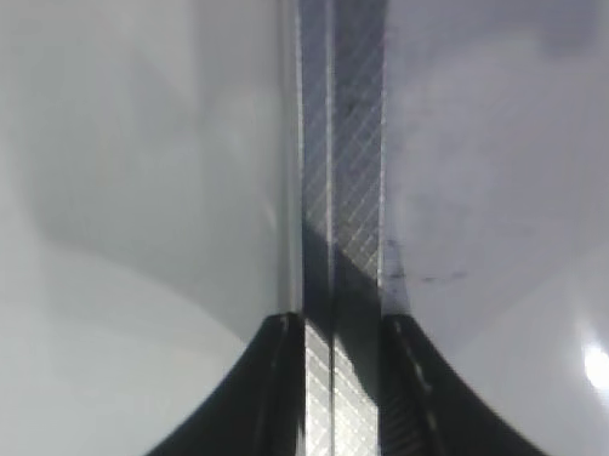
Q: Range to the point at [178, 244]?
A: About 11.6 centimeters
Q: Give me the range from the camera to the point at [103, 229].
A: About 11.2 centimeters
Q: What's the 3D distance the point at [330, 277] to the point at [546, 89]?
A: About 5.4 centimeters
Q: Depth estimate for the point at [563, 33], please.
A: About 10.6 centimeters
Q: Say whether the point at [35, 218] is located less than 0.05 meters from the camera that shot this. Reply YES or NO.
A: NO
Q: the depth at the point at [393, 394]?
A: About 9.7 centimeters
